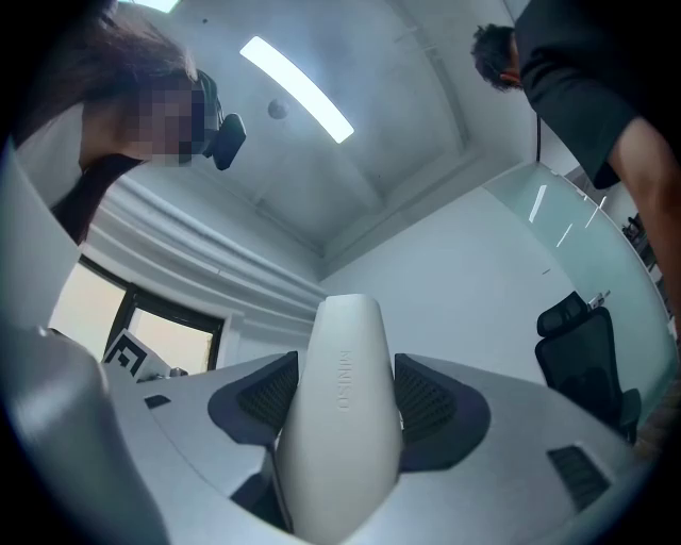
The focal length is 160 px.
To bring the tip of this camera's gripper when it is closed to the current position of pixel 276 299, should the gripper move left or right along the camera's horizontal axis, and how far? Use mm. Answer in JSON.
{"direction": "left", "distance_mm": 789}

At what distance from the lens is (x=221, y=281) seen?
1.441 meters

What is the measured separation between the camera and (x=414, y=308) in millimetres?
1454

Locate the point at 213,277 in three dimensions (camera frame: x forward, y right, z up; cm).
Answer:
(135.9, -127.8, -3.4)

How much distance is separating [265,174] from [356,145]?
137.7cm

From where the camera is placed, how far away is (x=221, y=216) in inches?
69.57

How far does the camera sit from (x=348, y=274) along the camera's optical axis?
226.0 cm

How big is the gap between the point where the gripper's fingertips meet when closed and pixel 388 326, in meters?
1.585

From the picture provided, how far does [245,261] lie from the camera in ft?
4.054

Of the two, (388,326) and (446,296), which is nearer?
(446,296)

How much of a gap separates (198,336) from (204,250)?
933 mm

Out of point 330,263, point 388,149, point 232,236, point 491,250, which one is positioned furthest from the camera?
point 330,263

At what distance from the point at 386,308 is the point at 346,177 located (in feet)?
6.024

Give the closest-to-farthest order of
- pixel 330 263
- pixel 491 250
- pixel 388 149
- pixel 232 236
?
pixel 491 250 → pixel 232 236 → pixel 388 149 → pixel 330 263

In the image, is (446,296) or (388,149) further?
(388,149)

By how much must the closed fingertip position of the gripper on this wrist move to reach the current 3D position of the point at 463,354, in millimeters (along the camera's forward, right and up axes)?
(899, 954, -580)

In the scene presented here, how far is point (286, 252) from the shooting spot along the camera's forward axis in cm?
243.6

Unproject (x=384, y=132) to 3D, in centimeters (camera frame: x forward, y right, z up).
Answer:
(182.1, 60.7, 200.9)

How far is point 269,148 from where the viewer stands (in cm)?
175.6

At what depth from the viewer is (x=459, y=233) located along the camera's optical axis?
4.760 feet

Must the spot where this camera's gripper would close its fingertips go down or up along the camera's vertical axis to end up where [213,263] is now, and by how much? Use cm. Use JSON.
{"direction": "up", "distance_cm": 14.7}

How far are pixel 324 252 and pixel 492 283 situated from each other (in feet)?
8.725

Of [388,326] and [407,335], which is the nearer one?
[407,335]

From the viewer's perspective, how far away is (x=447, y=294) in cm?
130.4

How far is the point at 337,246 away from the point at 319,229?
0.459 m

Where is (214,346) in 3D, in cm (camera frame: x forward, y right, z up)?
(134.4, -133.1, -75.9)

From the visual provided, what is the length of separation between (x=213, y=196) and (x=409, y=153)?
2981mm
